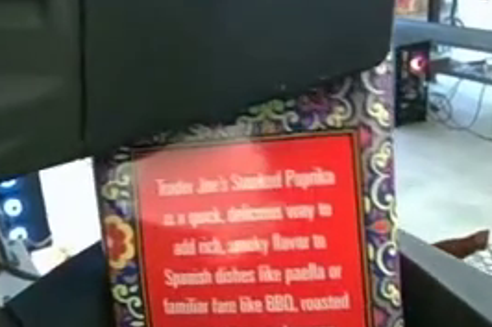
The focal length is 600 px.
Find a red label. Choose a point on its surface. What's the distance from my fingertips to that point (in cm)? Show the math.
Where the fingertips would meet: at (268, 263), depth ≈ 10.9 cm
Red label: at (252, 228), depth ≈ 7.9 cm
Ahead = object depth − fingertip depth = 7.9 − 10.9 = -3.0 cm
Right of the fingertips ≈ -0.5 cm
Down from the fingertips ≈ -1.0 cm
Distance = √(ahead² + right² + down²) = √((-3.0)² + (-0.5)² + (-1.0)²) = 3.2 cm
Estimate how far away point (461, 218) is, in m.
2.423
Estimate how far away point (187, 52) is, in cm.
6.9
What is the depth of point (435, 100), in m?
3.564
